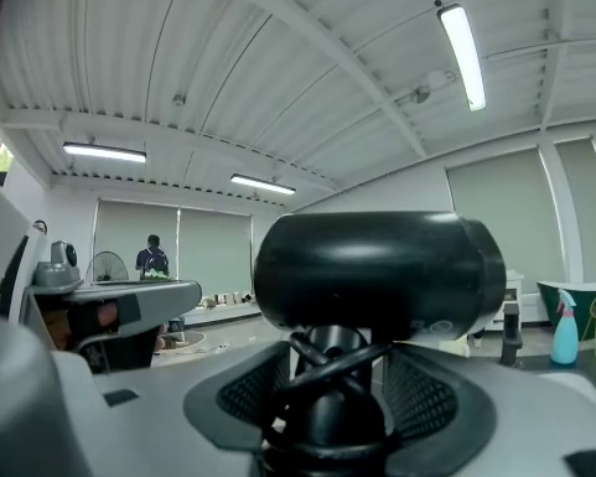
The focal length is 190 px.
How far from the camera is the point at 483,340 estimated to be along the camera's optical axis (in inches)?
51.23

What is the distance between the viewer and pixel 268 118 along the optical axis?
6.716 feet

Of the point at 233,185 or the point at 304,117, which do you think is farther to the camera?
the point at 233,185

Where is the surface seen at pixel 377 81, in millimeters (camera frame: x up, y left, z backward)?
(1552, -684, -1419)

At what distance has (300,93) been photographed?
66.37 inches

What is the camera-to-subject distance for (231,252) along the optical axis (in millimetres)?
4354

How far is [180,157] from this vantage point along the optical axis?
269.0 cm

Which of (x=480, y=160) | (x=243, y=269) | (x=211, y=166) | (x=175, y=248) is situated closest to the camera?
(x=480, y=160)

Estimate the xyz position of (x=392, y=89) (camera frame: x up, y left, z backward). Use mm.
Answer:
(1566, -884, -1497)

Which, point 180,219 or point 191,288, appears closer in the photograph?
point 191,288

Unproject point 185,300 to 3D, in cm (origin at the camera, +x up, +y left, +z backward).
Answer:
(-4.9, 9.4, -14.3)

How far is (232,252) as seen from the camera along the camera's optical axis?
14.336 ft

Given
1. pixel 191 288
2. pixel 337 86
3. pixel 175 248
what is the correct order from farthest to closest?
pixel 175 248, pixel 337 86, pixel 191 288

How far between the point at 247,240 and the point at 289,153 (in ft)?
8.259

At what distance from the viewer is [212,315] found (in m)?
3.659

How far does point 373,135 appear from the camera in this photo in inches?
89.29

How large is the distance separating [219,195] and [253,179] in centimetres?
182.6

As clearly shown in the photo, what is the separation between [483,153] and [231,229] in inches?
199.54

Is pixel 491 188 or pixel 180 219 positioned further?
pixel 180 219

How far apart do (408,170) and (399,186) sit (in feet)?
1.042

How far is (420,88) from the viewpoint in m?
1.127

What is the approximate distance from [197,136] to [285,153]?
4.058 ft

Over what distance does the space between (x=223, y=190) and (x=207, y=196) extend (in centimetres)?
41.4
